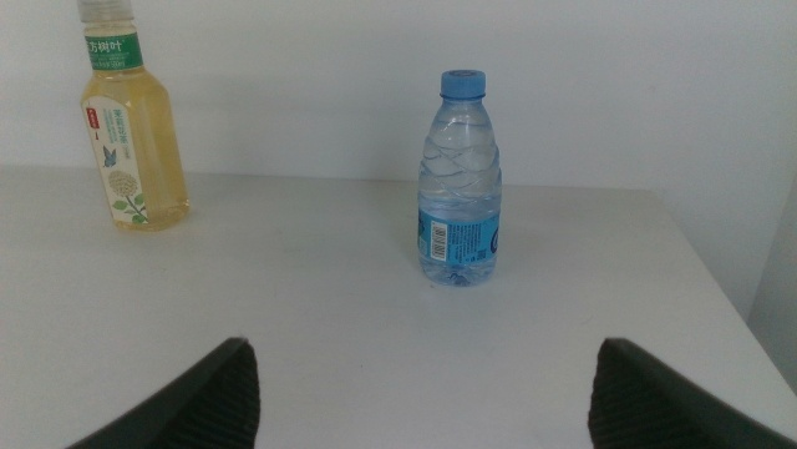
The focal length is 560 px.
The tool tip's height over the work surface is 0.163 meters.
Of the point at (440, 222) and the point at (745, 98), the point at (440, 222) is lower.
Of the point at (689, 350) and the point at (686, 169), the point at (689, 350) is lower.
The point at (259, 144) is 0.039 meters above the work surface.
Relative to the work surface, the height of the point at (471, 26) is 0.171 meters.
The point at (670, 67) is 0.133 meters above the work surface.
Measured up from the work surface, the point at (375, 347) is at 0.000 meters.
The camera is 0.243 meters above the work surface.
